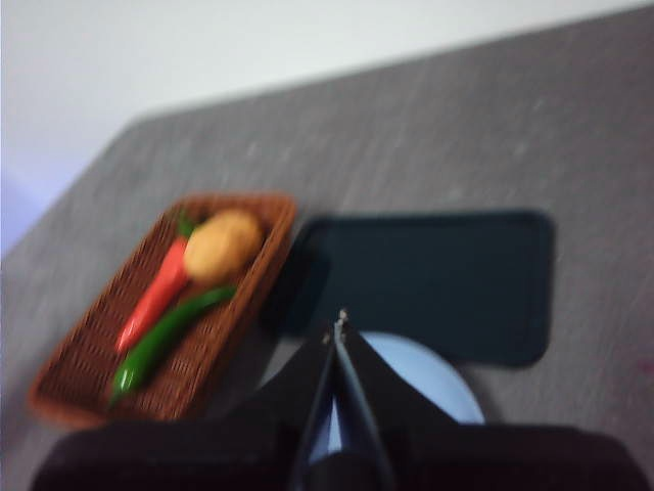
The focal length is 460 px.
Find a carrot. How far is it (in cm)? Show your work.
Location: (154, 295)
Edges: (129, 348), (183, 256)
Apparent size = sqrt((183 - 129)**2 + (348 - 256)**2) = 107 px
Real size ~ 11.1 cm
Distance from the camera = focal length * real size / apparent size = 460 * 11.1 / 107 = 47.7 cm
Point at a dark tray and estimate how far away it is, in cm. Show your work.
Location: (429, 277)
Edges: (286, 267), (552, 292)
Apparent size = sqrt((552 - 286)**2 + (292 - 267)**2) = 267 px
Real size ~ 26.7 cm
Distance from the camera = focal length * real size / apparent size = 460 * 26.7 / 267 = 46.0 cm
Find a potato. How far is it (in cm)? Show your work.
Location: (222, 244)
Edges: (203, 224), (242, 269)
Apparent size = sqrt((242 - 203)**2 + (269 - 224)**2) = 60 px
Real size ~ 6.5 cm
Distance from the camera = focal length * real size / apparent size = 460 * 6.5 / 60 = 49.8 cm
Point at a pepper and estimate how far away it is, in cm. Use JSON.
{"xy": [169, 339], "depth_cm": 47.1}
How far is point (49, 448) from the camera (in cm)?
46.8
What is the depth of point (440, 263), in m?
0.44
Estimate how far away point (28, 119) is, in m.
1.14
